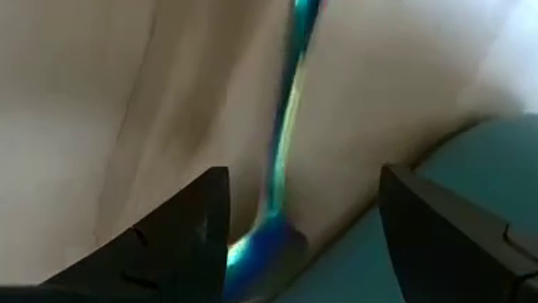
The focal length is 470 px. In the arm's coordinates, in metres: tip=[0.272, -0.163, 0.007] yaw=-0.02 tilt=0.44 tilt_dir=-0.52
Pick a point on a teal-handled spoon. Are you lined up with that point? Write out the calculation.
Teal-handled spoon: pixel (301, 45)
Where the gripper would land: (277, 142)
Offset right in the picture ≈ 0.006 m
Offset up in the picture ≈ 0.027 m
Picture right, in the arm's axes = (cos(yaw), sin(yaw)) = (cos(-0.02), sin(-0.02)) = (1.000, -0.020)
Picture up, in the arm's axes = (-sin(yaw), cos(yaw)) = (0.020, 1.000)
Move = offset right * picture right + offset up * picture up = 0.006 * (1.000, -0.020) + 0.027 * (0.020, 1.000) = (0.007, 0.027) m
Target = tip + move = (0.272, -0.163) + (0.007, 0.027) = (0.279, -0.136) m
Length of the move = sqrt(0.007^2 + 0.027^2) = 0.028 m
Lined up (within 0.02 m)? 0.028 >= 0.02, so no
